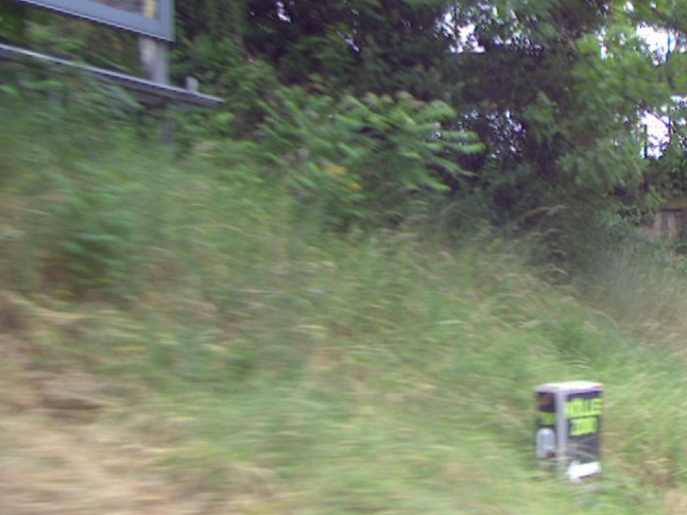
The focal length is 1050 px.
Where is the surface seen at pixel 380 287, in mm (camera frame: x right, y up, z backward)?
(361, -272, -9882)

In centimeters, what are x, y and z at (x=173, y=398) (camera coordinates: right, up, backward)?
(-104, -85, -659)

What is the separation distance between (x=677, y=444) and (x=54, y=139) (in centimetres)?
602

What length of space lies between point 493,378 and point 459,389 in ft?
1.28

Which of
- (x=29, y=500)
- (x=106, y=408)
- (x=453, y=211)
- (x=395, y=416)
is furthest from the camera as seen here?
(x=453, y=211)

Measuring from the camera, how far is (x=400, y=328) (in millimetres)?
9679

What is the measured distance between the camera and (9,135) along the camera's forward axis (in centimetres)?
903

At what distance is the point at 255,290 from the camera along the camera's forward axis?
8.32m

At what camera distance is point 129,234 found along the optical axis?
27.2 feet

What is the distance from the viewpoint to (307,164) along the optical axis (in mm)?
11409

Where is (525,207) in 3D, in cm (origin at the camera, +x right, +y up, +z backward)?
(252, 65, -1459)

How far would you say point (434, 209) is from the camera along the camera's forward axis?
14062 millimetres

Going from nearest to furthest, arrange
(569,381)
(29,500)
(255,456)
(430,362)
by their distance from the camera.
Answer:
(29,500) → (255,456) → (569,381) → (430,362)

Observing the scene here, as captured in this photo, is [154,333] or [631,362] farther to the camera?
[631,362]

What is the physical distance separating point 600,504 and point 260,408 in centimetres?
261

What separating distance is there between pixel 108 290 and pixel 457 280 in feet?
11.8

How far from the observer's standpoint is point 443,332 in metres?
9.64

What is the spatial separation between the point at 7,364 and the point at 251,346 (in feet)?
5.43

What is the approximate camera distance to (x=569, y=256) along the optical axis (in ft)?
46.4

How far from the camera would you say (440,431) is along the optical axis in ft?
23.2

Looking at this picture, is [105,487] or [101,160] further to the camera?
[101,160]

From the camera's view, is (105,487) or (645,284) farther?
(645,284)

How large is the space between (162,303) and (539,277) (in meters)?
6.62
